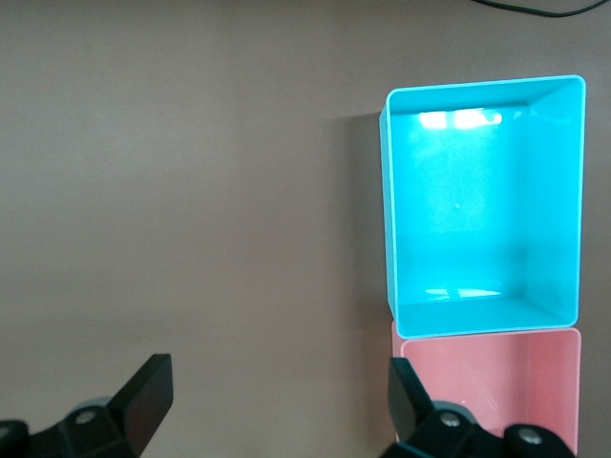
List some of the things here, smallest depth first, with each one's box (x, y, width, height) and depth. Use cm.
blue plastic bin: [380, 75, 205, 264]; 56.0 cm
pink plastic bin: [392, 323, 189, 130]; 60.2 cm

